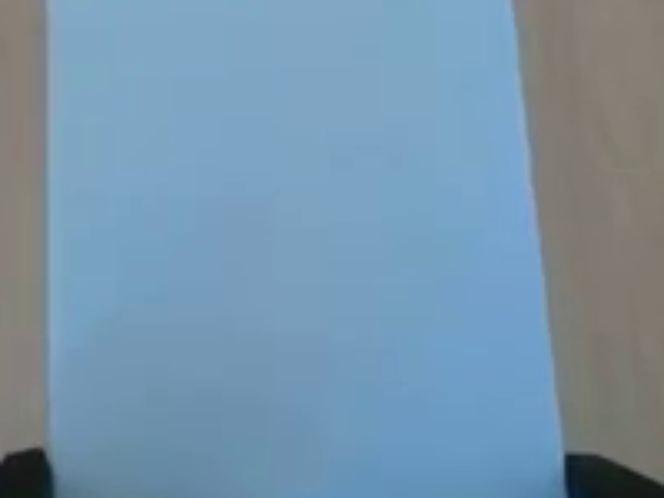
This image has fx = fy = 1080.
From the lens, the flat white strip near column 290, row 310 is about 10 cm away.
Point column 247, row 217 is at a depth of 10 cm.
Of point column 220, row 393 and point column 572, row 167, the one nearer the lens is point column 220, row 393.
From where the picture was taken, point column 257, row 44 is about 11 cm away.
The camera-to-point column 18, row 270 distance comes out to 11 cm.
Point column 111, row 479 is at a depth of 9 cm.
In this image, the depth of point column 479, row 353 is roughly 10 cm.
